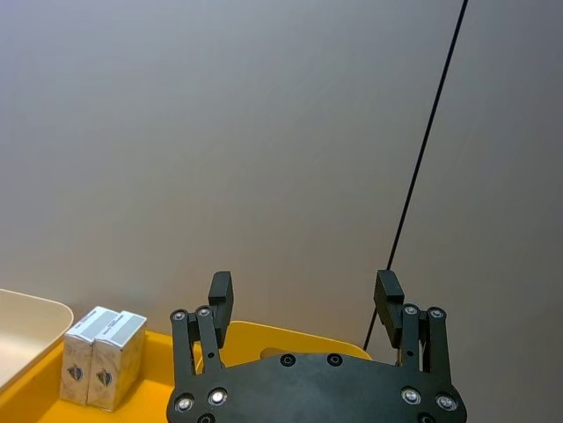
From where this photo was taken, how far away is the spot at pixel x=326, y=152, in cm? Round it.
That's 39 cm.
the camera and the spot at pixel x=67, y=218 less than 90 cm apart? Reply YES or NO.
YES
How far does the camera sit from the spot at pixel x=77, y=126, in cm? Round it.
About 41 cm from the camera.
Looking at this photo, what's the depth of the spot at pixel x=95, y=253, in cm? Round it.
It's roughly 46 cm from the lens.
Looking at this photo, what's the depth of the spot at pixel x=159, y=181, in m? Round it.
Roughly 0.42 m.
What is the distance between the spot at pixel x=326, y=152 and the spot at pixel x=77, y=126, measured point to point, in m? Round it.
roughly 0.30 m
